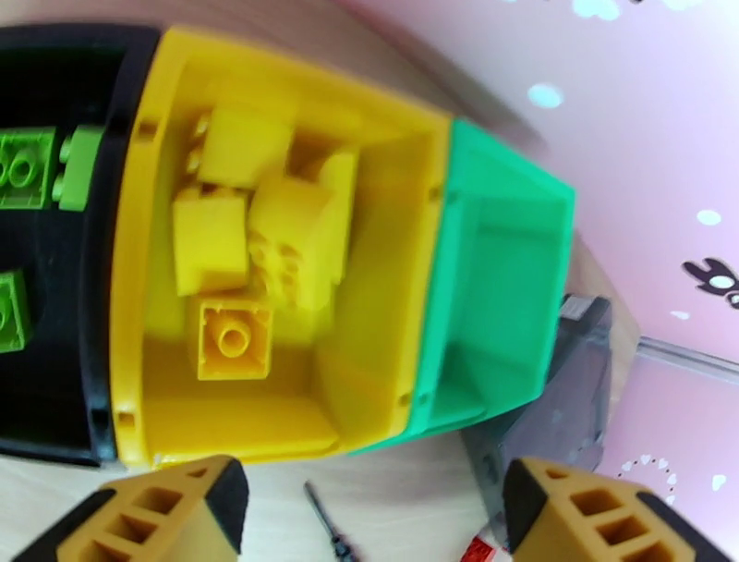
how far to the green bin at (x=499, y=278) from the fingertips
Measure in mm. Answer: 197 millimeters
Up or down, and how much, to bring the fingers in line with the black bin at (x=55, y=250) in the wrist camera picture in mm? Answer: up: 39 millimeters
Tell me how much farther the gripper must advance to line up with the yellow bin at (x=369, y=306). Measure in mm. Answer: 97 millimeters
How far across, left or right, is the black bin at (x=55, y=250) from the jaws in mm? Answer: left: 152 millimeters
Quick check: fingertips to the black bin at (x=55, y=250), along the approach axis, how far in mm? Answer: 70 millimeters
lateral delta fingertips to the yellow bin at (x=369, y=306)
Measure in mm. Answer: left: 3 millimeters
